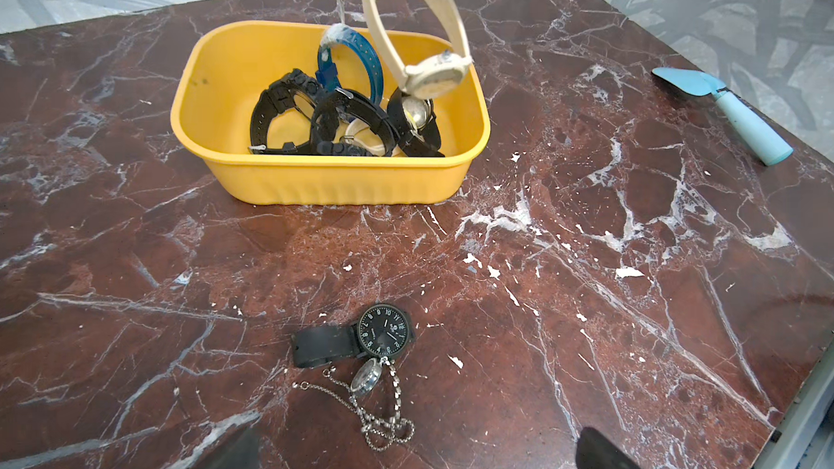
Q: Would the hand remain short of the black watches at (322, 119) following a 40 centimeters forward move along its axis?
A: No
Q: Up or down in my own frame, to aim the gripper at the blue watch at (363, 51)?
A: up
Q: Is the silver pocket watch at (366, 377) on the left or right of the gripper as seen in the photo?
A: left
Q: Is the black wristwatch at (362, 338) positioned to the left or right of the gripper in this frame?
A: left
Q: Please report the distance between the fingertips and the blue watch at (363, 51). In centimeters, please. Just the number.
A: 29.9
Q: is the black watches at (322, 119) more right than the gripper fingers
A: No
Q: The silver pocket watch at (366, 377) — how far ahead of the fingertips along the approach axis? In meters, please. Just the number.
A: 0.092
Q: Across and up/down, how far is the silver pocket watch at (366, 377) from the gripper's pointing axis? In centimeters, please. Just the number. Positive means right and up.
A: -3.6, -6.6
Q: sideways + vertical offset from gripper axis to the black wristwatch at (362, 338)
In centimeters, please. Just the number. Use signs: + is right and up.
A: -4.2, -5.7
